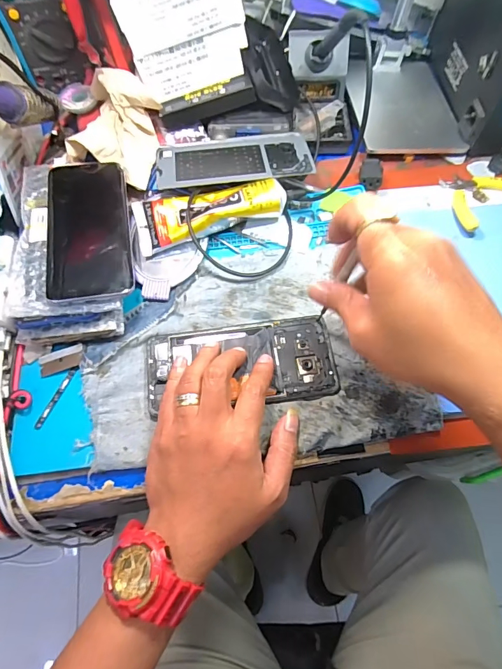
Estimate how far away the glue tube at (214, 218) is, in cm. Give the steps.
Edge pixels: (137, 232), (284, 189)
Physical size ≈ 14.9 cm
Size in pixels = √((284 − 137)² + (232 − 189)²) = 153 px
Focal length ≈ 400 px
Distance from the camera = focal length × physical size ÷ size in pixels = 400 × 14.9 ÷ 153 = 39.0 cm
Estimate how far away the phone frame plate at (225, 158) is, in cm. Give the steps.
Edge pixels: (154, 167), (311, 154)
Physical size ≈ 16.3 cm
Size in pixels = √((311 − 154)² + (167 − 154)²) = 158 px
Distance from the camera = focal length × physical size ÷ size in pixels = 400 × 16.3 ÷ 158 = 41.3 cm
